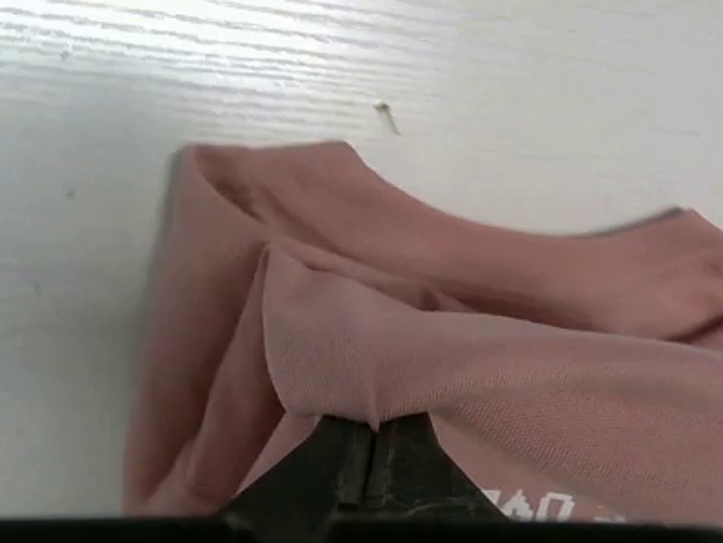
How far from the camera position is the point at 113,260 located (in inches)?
7.98

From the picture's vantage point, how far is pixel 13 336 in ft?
0.654

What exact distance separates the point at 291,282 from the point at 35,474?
96 millimetres

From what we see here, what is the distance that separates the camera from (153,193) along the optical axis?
202mm

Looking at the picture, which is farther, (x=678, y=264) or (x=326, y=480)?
(x=678, y=264)

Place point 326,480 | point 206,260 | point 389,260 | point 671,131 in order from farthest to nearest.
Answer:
1. point 671,131
2. point 389,260
3. point 206,260
4. point 326,480

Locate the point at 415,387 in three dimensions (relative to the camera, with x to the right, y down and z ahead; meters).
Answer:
(0.010, 0.022, 0.135)

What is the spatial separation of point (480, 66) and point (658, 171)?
0.261 ft

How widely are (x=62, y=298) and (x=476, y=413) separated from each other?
12.3 cm

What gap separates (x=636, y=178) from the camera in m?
0.248

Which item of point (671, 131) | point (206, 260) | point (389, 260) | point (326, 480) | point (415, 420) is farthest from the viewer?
point (671, 131)

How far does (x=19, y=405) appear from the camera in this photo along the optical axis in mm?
204

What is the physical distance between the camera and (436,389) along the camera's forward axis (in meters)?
0.136

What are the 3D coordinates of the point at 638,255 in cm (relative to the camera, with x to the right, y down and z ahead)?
(10.0, -0.6, 25.1)

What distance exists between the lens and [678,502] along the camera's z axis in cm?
15.3

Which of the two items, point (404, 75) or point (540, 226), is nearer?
point (404, 75)

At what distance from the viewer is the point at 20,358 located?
201 millimetres

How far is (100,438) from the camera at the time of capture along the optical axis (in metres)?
0.212

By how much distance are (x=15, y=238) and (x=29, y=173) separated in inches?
0.70

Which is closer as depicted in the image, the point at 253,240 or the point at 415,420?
the point at 415,420

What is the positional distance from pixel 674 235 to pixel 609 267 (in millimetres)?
29

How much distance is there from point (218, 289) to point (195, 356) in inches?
0.80

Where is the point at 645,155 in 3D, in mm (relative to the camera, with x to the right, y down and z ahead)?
(100, -41, 247)
